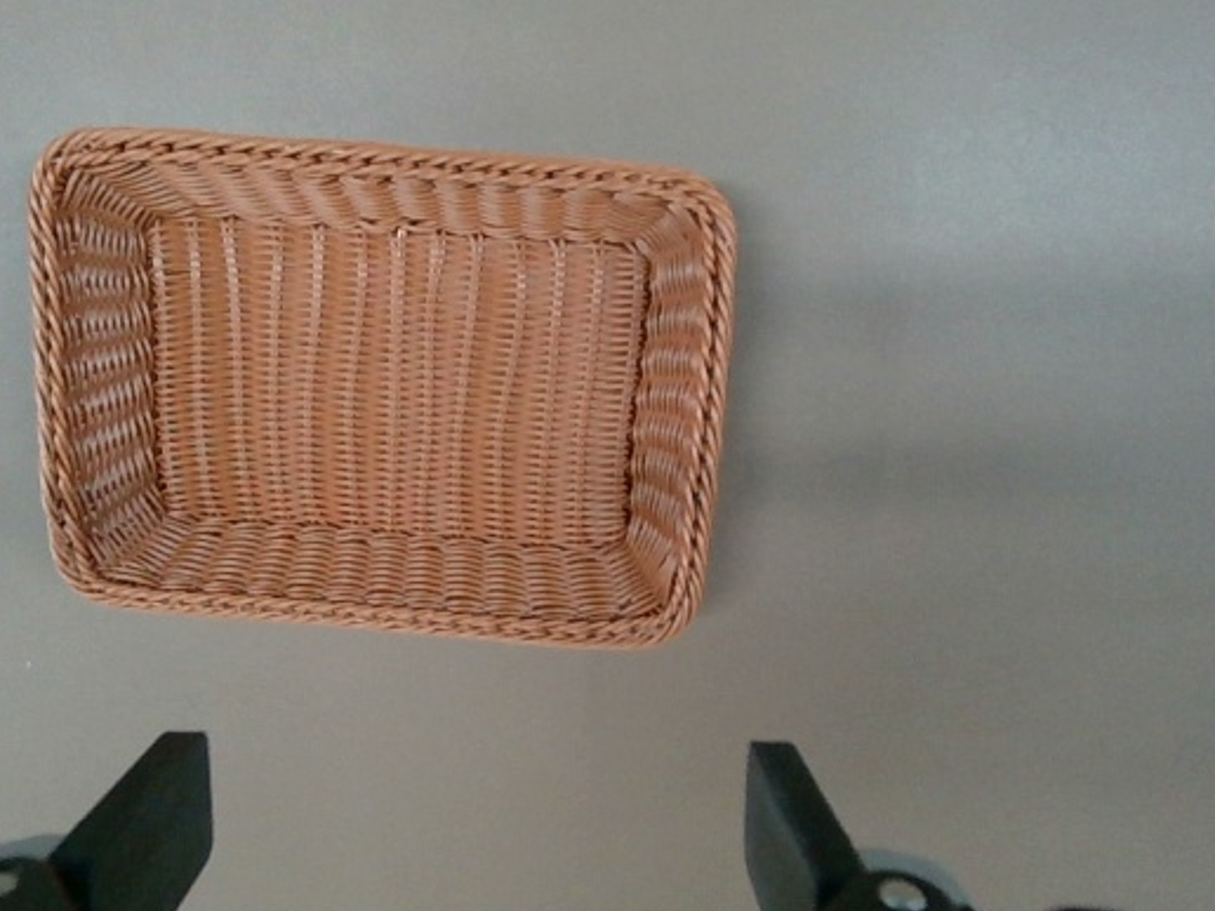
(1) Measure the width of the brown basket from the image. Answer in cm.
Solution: 24.4
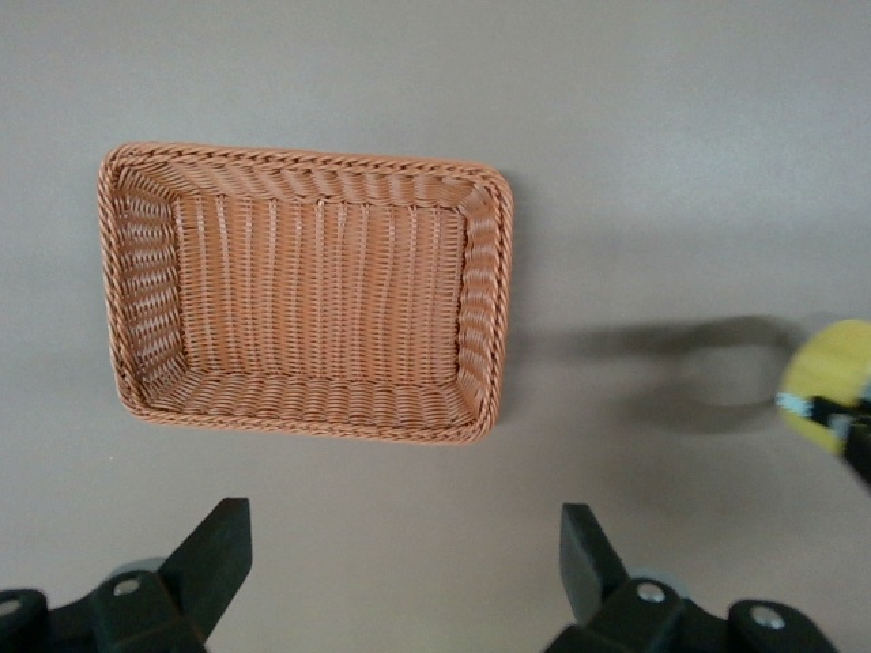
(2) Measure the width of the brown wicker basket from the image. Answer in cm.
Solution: 24.5
